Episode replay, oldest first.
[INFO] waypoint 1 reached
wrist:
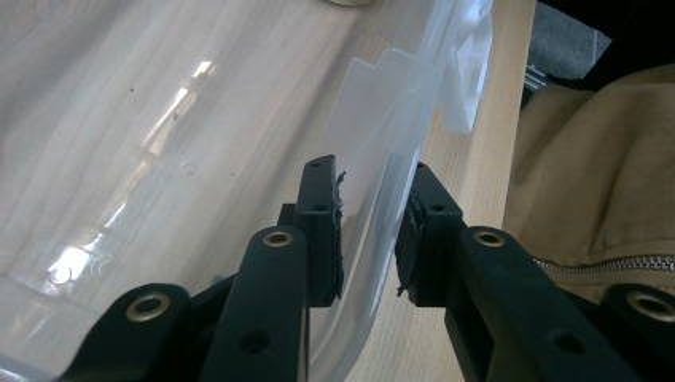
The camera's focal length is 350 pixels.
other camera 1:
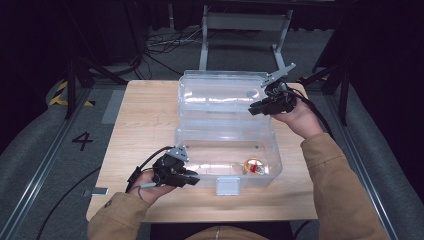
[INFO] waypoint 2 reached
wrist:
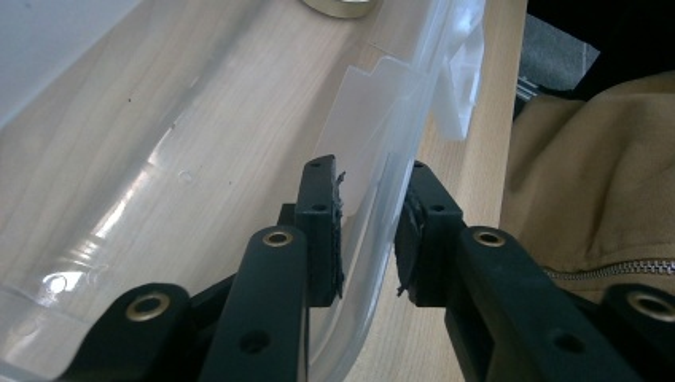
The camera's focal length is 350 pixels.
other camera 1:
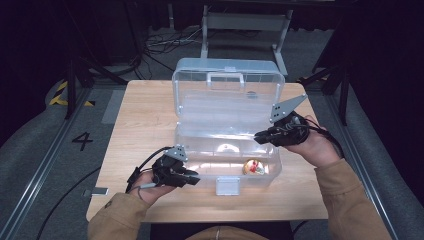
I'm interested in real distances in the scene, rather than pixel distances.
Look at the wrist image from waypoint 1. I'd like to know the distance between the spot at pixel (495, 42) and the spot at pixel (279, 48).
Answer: About 165 mm
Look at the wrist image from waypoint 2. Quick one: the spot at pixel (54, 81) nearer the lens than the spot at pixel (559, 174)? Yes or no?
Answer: Yes
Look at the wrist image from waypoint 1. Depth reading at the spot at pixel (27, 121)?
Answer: About 160 mm
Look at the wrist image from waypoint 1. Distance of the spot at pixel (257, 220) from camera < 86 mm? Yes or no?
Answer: No
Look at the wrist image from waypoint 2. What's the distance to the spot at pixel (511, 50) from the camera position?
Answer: About 274 mm
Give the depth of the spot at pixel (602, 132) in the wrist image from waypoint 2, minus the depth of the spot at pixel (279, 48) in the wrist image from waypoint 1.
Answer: 57 mm
